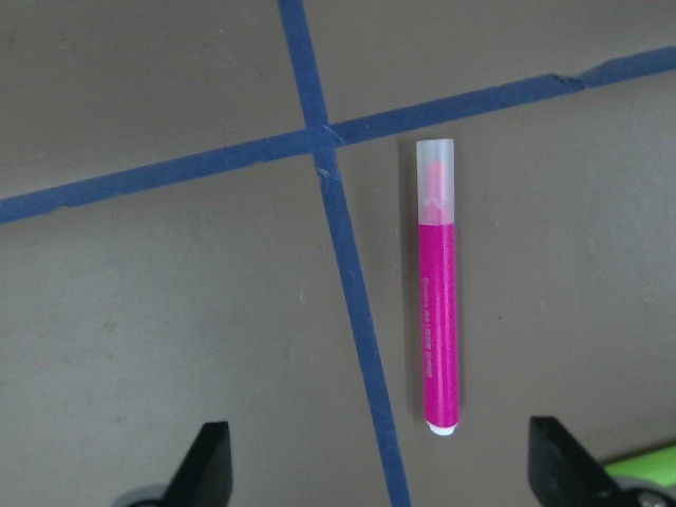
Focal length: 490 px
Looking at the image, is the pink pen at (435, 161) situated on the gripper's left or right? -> right
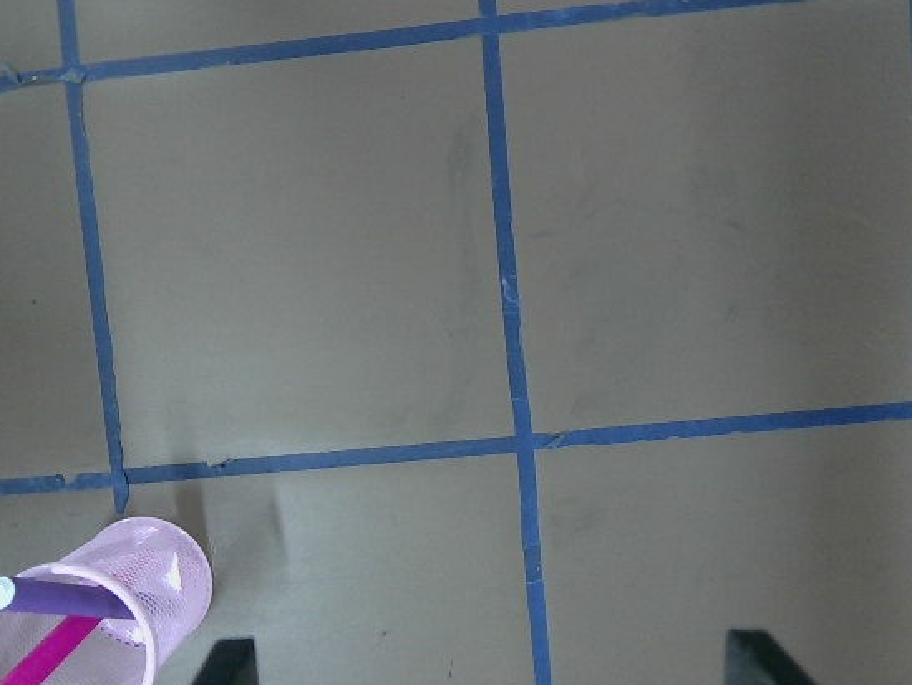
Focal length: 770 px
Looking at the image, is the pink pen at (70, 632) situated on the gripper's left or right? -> left
